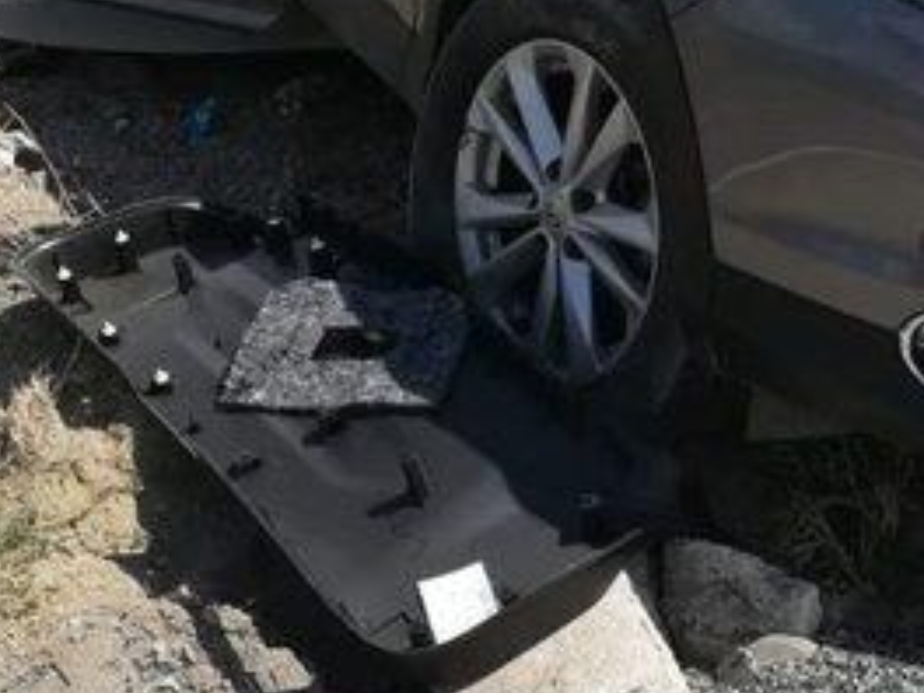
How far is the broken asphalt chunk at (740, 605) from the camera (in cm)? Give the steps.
Opposite edges: (657, 605), (823, 605)
Physical span ≈ 21.8 cm
Apparent span = 823 - 657 = 166 px
Focal length ≈ 2290 px
Depth = focal length * physical span / apparent span = 2290 * 21.8 / 166 = 300.7 cm
